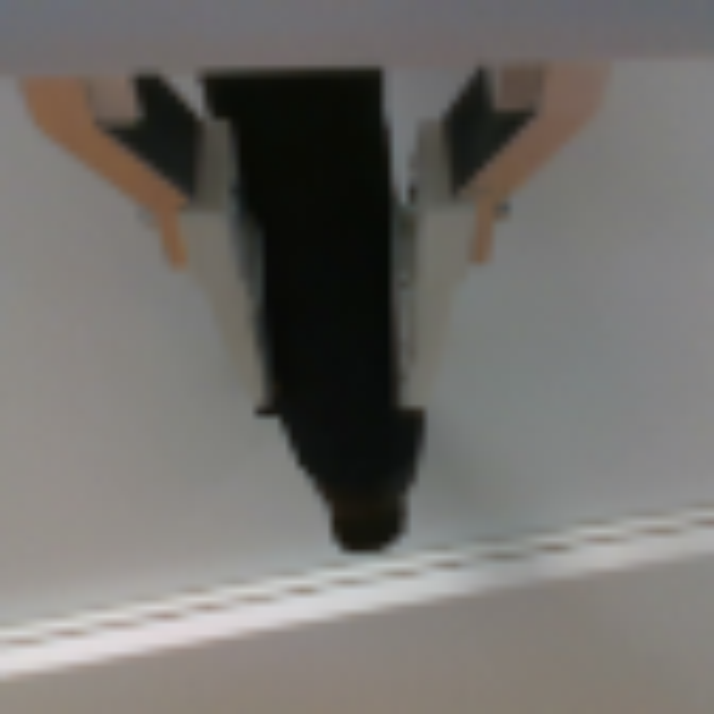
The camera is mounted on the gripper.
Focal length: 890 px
The z-distance from the camera to the spot at (318, 225) is 17 cm.
The z-distance from the camera to the spot at (650, 488) is 50 cm.
The z-distance from the camera to the spot at (633, 259) is 40 cm.
